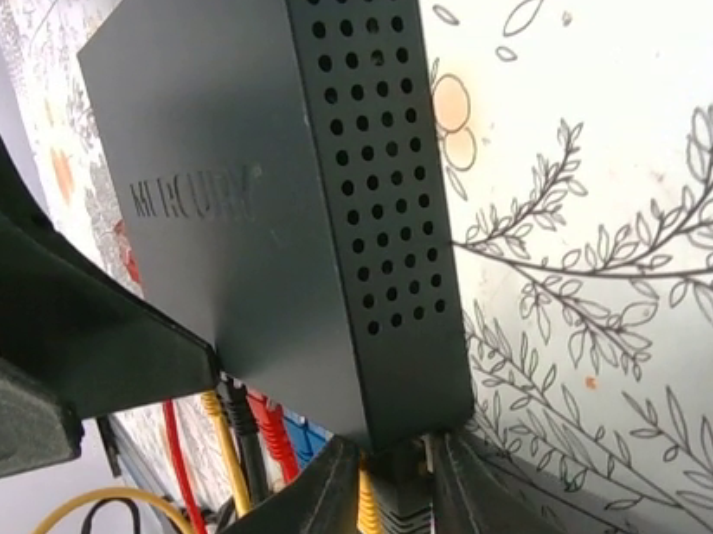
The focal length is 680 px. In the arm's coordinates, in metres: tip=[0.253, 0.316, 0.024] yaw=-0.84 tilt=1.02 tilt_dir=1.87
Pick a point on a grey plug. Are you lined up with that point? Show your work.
Grey plug: pixel (409, 521)
Spot straight below the gripper: (437, 428)
Offset right in the picture ~ 0.008 m (measured parallel to the ground, though from here the point appears left of the landing spot)
Offset up in the picture ~ -0.015 m
Picture right, in the arm's axes = (cos(yaw), sin(yaw)) = (cos(-0.84), sin(-0.84)) = (0.667, -0.745)
Picture up, in the arm's axes = (-sin(yaw), cos(yaw)) = (0.745, 0.667)
Move = offset right * picture right + offset up * picture up = 0.008 * (0.667, -0.745) + (-0.015) * (0.745, 0.667) = (-0.006, -0.016) m
Goal = tip + move = (0.253, 0.316) + (-0.006, -0.016) = (0.247, 0.300) m
Length of the move = sqrt((-0.006)**2 + (-0.016)**2) = 0.017 m
Lined up (within 0.02 m)? 0.017 < 0.02, so yes
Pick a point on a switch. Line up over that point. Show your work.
Switch: pixel (298, 196)
Spot straight below the gripper: (437, 428)
Offset right in the picture ~ -0.008 m
Offset up in the picture ~ 0.056 m
Picture right, in the arm's axes = (cos(yaw), sin(yaw)) = (cos(-0.84), sin(-0.84)) = (0.667, -0.745)
Picture up, in the arm's axes = (-sin(yaw), cos(yaw)) = (0.745, 0.667)
Move = offset right * picture right + offset up * picture up = -0.008 * (0.667, -0.745) + 0.056 * (0.745, 0.667) = (0.036, 0.043) m
Goal = tip + move = (0.253, 0.316) + (0.036, 0.043) = (0.289, 0.359) m
Length of the move = sqrt(0.036**2 + 0.043**2) = 0.056 m
Lined up already (within 0.02 m)? 0.056 >= 0.02, so no
